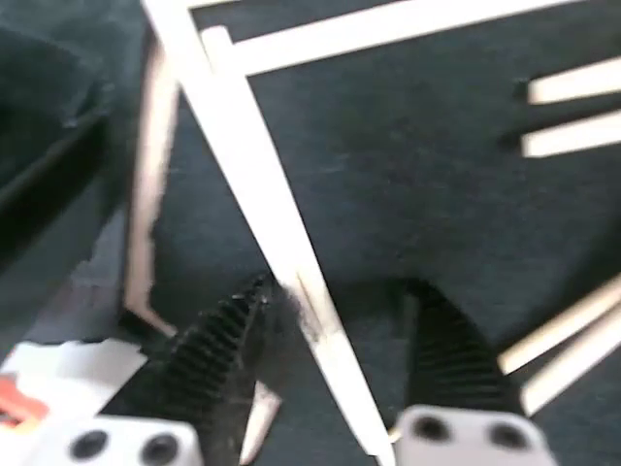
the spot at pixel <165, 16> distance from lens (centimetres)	7.6
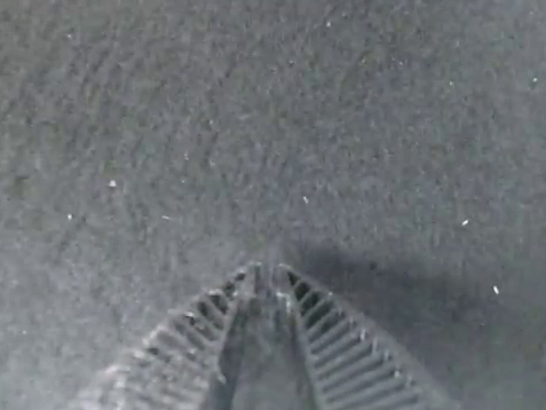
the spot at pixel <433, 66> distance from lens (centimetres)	14.6
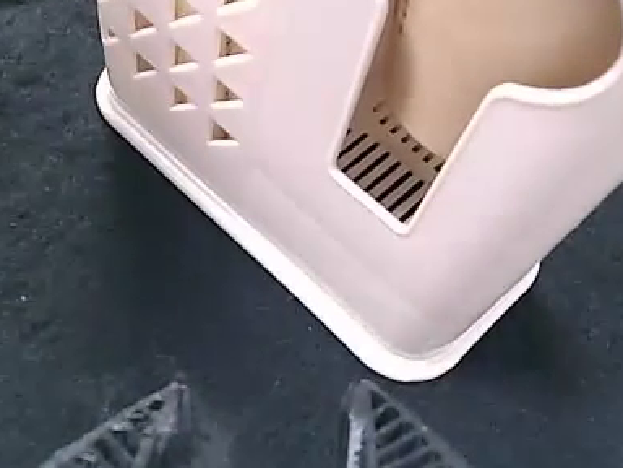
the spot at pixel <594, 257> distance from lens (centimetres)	23.7
